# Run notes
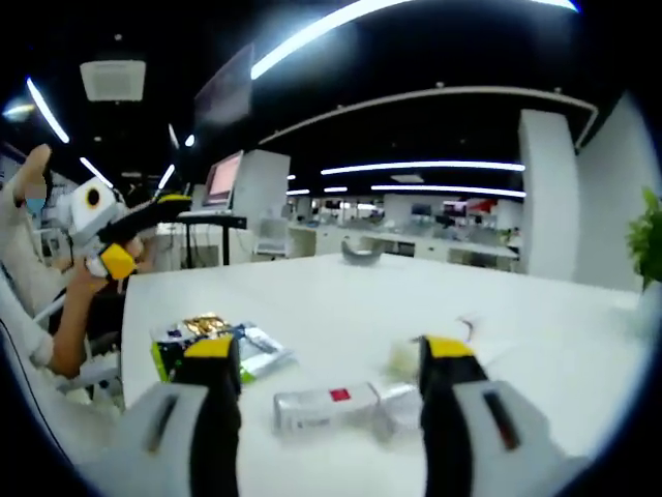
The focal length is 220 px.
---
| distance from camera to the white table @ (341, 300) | 46 cm |
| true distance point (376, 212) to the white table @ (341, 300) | 468 cm |
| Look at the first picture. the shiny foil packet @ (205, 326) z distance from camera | 27 cm |
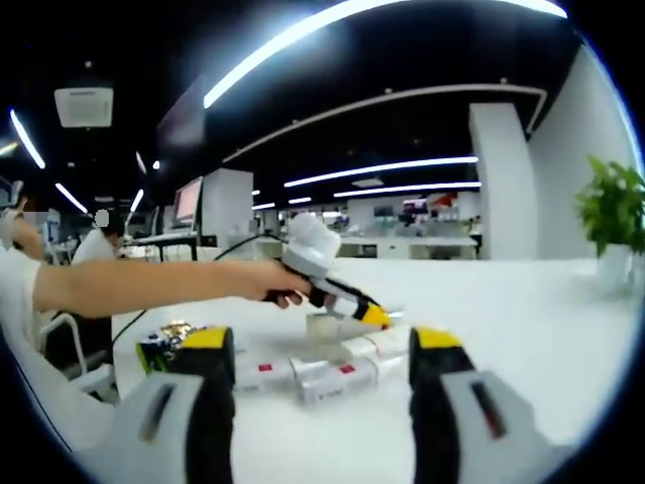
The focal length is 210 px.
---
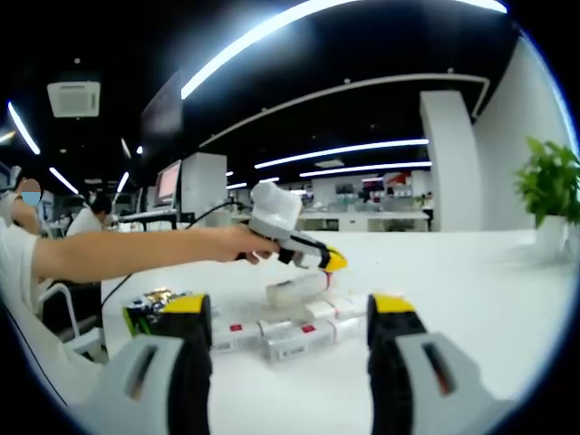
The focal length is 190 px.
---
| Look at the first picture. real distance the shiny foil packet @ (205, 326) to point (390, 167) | 496 cm |
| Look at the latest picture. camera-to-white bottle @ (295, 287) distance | 29 cm |
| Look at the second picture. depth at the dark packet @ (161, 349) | 22 cm |
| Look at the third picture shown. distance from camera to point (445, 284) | 30 cm |
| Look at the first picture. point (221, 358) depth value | 8 cm |
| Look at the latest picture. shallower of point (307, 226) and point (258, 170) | point (307, 226) |
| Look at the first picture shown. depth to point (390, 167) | 458 cm |
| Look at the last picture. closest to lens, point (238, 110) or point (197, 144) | point (238, 110) |
